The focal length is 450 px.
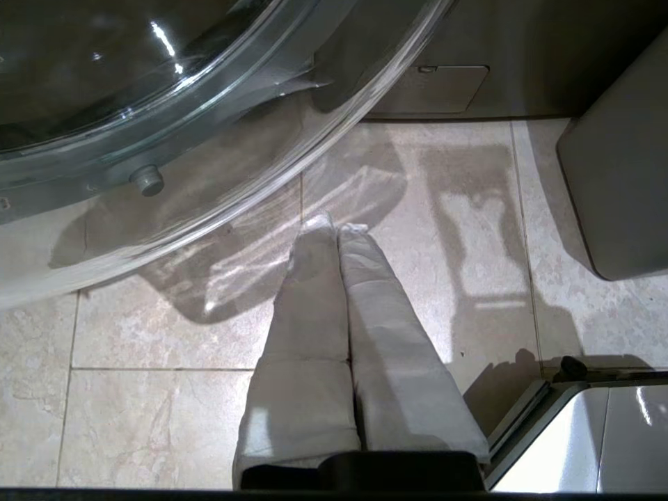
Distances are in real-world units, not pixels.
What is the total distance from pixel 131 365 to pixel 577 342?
0.63m

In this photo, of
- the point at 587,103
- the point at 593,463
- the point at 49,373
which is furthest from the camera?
the point at 587,103

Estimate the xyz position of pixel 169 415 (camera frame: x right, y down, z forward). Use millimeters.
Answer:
(-228, 228, 602)

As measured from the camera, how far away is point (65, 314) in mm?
627

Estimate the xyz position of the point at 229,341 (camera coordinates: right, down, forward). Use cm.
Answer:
(-15.0, 12.9, 63.3)

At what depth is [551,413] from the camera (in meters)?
0.39

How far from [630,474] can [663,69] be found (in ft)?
1.31

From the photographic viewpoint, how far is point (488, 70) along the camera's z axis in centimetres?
60.8

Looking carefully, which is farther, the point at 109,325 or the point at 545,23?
the point at 109,325

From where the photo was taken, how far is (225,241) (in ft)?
2.21

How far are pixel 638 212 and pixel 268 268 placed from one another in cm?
47.4

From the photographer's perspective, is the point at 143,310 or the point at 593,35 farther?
the point at 143,310

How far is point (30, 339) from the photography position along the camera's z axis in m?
0.62

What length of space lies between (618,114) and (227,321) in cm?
56.5

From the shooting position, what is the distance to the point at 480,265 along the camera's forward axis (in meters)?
0.69

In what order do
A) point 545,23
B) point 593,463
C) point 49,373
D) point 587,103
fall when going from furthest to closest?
point 587,103, point 49,373, point 545,23, point 593,463

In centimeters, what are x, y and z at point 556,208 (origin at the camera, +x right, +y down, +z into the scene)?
(33.2, -6.3, 71.5)

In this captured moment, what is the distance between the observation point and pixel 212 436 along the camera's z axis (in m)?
0.60

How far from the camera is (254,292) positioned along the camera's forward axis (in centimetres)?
65.4

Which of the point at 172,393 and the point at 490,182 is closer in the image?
the point at 172,393

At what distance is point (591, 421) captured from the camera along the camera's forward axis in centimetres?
39.0

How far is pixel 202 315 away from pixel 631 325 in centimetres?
60.8

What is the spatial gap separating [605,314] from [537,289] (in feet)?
0.32
